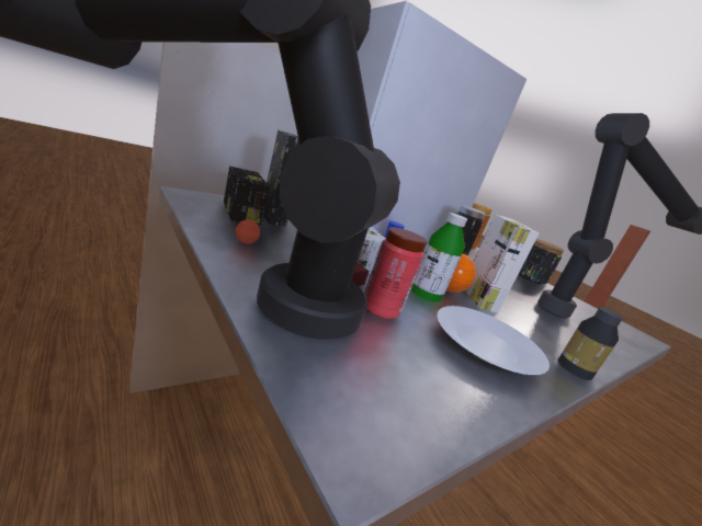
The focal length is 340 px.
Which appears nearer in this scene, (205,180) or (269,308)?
(269,308)

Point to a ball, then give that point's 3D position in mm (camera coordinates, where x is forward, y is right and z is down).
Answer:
[247, 231], at (560, -168, -51)

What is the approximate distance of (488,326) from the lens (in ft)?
1.789

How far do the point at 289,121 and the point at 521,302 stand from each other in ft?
2.315

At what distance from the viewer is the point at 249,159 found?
2.861 ft

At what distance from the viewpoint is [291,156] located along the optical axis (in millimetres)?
342

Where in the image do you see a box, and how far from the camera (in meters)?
(246, 195), 0.659 meters

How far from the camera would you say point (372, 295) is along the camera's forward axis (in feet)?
1.551

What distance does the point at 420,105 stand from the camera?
0.699 metres

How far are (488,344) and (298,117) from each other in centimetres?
39.3

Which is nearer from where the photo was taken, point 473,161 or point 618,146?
point 618,146

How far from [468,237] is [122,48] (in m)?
0.673

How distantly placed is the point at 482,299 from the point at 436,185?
0.315 metres

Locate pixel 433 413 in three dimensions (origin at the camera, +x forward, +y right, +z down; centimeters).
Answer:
(33.2, 8.0, 14.5)

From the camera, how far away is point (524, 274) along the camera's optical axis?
37.07 inches

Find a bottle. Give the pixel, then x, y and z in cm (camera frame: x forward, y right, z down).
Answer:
(591,344), at (48.0, 33.6, 11.4)

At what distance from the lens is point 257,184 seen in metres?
0.658

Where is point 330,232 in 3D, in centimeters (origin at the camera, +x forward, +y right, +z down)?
(34.8, -2.1, -3.0)

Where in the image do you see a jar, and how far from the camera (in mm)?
(541, 262), 913 mm

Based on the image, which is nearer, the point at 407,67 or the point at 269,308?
the point at 269,308

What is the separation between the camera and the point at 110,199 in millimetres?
2253
